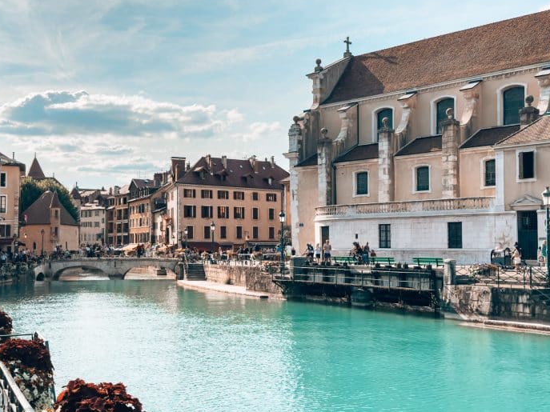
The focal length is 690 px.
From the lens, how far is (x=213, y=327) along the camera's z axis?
1310 inches

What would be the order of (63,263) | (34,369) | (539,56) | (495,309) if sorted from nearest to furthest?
(34,369), (495,309), (539,56), (63,263)

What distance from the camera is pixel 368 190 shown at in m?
49.6

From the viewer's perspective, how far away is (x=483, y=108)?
46824 millimetres

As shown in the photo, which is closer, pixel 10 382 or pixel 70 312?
pixel 10 382

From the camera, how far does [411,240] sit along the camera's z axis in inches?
1640

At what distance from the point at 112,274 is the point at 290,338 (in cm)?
4547

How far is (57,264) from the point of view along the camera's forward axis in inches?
2725

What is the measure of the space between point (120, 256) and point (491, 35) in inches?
1845

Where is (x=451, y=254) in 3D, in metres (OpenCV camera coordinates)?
(10.08, 2.79, 39.71)

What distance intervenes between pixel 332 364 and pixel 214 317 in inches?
565

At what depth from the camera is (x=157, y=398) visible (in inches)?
752

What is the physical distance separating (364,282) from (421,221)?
5844mm

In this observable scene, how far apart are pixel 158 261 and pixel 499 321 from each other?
148 feet

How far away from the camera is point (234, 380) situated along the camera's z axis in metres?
21.4

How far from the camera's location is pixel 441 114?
49886 millimetres

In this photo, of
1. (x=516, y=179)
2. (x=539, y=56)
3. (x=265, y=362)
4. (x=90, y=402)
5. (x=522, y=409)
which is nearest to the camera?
(x=90, y=402)

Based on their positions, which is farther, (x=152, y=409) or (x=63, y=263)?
(x=63, y=263)

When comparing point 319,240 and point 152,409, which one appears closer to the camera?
point 152,409

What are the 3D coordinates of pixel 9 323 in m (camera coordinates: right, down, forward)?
(-5.35, 2.37, 13.97)

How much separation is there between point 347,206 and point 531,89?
14.0m

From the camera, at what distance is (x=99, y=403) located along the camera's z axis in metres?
6.79

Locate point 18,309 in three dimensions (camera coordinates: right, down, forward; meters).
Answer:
(-15.02, 6.06, 40.68)
